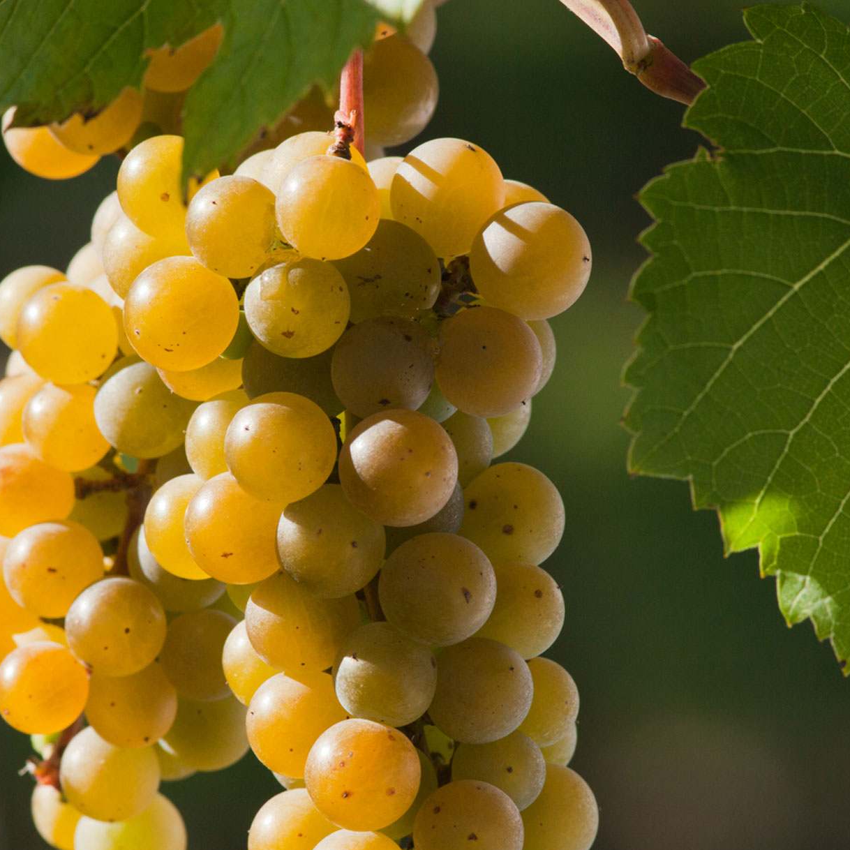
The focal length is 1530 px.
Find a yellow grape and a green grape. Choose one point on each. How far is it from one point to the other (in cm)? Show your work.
Yellow grape: pixel (446, 194), depth ≈ 18.5 cm
Green grape: pixel (532, 260), depth ≈ 18.0 cm
Gap across the image ≈ 1.3 cm
Depth gap = 18.5 − 18.0 = 0.5 cm
Total distance = √(gap across the image² + depth gap²) = √(1.3² + 0.5²) = 1.4 cm
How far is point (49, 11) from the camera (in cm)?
17.5
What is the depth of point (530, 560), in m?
0.203
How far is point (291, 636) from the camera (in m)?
0.188
